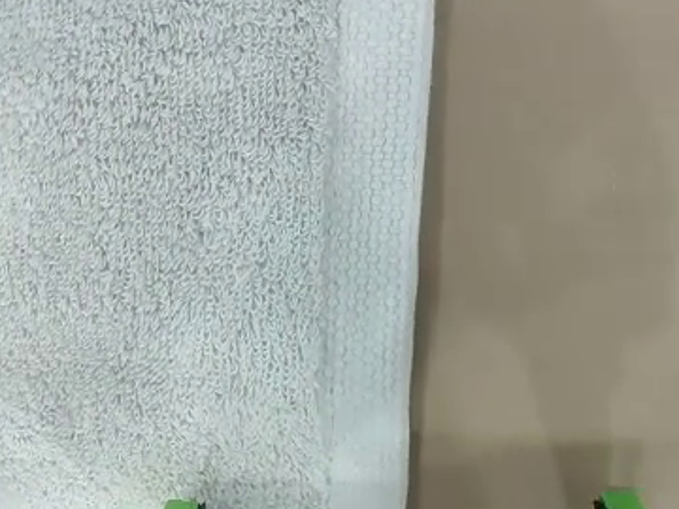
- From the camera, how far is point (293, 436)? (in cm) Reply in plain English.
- The depth of point (293, 436) is 14.2 cm.
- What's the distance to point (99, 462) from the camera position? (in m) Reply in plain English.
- The camera sees point (99, 462) at a depth of 0.148 m.
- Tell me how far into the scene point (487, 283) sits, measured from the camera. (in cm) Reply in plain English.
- The camera is separated from point (487, 283) by 13.1 cm.
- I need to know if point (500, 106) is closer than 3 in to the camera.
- no
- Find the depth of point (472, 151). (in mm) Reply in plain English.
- The depth of point (472, 151) is 126 mm.
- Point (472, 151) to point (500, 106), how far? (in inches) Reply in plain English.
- The distance separating point (472, 151) and point (500, 106) is roughly 0.4 in.
